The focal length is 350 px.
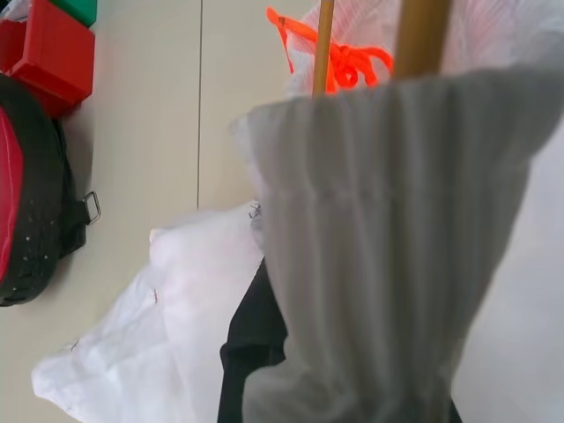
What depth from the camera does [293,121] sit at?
73mm

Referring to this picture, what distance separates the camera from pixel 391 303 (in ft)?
0.218

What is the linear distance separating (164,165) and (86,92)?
0.627 feet

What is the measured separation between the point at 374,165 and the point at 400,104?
0.014m

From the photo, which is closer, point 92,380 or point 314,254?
point 314,254

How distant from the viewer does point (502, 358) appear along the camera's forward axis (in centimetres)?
16.3

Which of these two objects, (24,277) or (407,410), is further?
(24,277)

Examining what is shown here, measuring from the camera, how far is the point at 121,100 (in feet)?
1.260

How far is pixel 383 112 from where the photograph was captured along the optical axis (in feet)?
0.229

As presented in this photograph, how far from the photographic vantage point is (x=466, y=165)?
76 mm

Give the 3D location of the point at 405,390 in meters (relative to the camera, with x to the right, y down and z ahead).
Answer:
(0.022, 0.032, 0.063)

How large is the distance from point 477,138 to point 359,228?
0.131 feet

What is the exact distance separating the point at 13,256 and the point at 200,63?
246 mm

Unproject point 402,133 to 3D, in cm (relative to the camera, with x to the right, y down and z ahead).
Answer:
(2.4, -1.6, 7.1)

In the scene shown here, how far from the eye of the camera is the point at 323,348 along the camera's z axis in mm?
65

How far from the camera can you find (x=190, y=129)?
0.312 m

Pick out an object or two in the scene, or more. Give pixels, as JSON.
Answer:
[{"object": "wire hanger", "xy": [322, 45]}]
